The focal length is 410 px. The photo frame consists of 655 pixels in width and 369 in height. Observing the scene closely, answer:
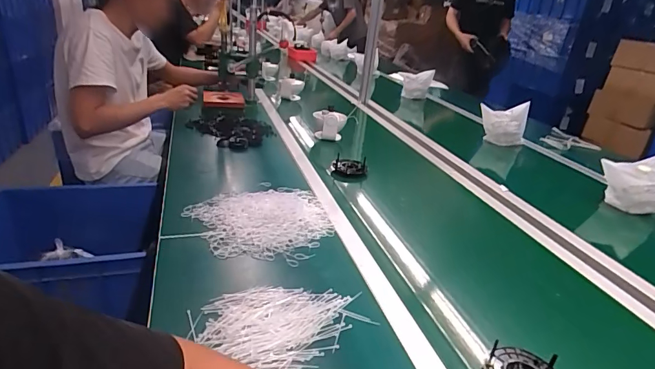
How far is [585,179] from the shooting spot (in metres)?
1.455

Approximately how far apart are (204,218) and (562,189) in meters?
1.306

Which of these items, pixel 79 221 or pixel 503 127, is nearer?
pixel 79 221

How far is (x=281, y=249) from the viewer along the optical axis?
0.774m

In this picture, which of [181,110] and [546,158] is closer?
[181,110]

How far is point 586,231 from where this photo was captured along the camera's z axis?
3.946 feet

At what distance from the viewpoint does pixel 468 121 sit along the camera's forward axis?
8.688ft

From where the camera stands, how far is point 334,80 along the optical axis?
232.1 cm

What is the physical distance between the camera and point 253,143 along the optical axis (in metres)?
1.290

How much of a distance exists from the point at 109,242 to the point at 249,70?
749 mm

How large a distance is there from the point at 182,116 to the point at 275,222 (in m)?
0.703

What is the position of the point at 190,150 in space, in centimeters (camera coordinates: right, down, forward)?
(-41.8, -10.3, 124.7)

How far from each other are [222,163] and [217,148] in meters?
0.083

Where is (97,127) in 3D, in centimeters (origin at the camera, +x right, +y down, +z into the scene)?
(-68.6, -17.0, 121.8)

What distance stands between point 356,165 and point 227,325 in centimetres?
69.0

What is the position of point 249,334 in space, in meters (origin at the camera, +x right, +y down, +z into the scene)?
(-0.110, 0.210, 0.573)

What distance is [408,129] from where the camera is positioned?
4.991ft

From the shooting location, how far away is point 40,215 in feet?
4.101

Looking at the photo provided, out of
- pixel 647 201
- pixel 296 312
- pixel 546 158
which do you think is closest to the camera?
pixel 296 312

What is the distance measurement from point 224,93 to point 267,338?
1.198 m

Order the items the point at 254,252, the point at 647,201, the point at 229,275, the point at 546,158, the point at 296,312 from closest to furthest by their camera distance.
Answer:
the point at 296,312 → the point at 229,275 → the point at 254,252 → the point at 647,201 → the point at 546,158

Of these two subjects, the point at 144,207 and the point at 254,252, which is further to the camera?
the point at 144,207

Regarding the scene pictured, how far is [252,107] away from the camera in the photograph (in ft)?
5.147
